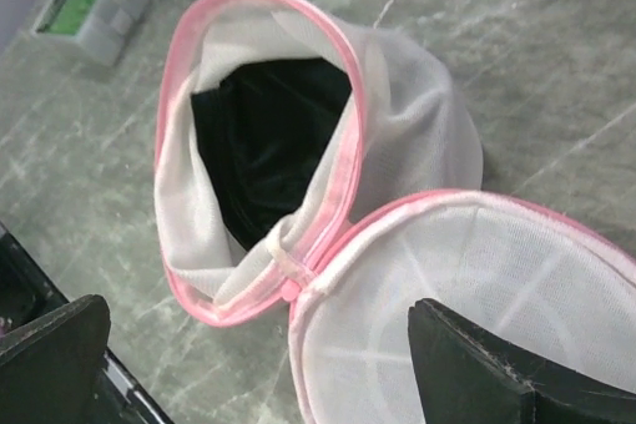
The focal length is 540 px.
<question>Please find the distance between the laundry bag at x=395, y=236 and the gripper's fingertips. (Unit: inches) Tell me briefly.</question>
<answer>4.4 inches away.</answer>
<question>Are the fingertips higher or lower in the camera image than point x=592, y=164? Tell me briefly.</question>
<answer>The fingertips are lower in the camera image.</answer>
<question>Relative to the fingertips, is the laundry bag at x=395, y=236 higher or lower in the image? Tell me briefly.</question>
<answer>In the image, the laundry bag at x=395, y=236 appears higher than the fingertips.</answer>
